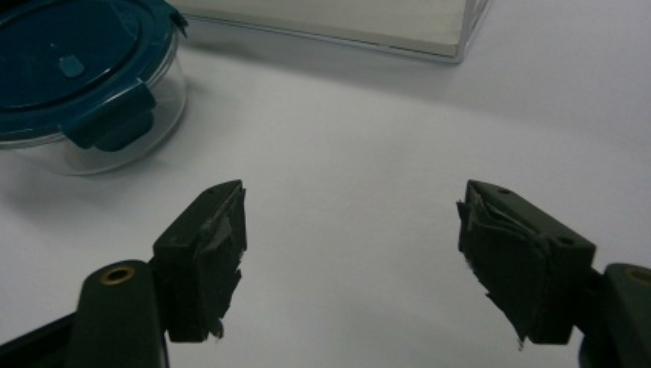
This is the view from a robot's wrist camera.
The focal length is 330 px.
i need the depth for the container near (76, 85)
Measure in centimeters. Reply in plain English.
Measured from the camera, the container near (76, 85) is 19.3 cm away.
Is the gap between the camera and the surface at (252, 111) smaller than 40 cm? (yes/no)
Yes
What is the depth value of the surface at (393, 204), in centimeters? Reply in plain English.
The depth of the surface at (393, 204) is 19.0 cm.
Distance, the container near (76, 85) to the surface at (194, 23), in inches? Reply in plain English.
The container near (76, 85) and the surface at (194, 23) sit about 7.5 in from each other.
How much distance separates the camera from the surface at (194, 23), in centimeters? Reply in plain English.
The distance between the lens and the surface at (194, 23) is 34.7 cm.
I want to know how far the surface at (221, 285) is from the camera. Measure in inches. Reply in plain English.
From where the picture was taken, the surface at (221, 285) is about 3.1 in away.
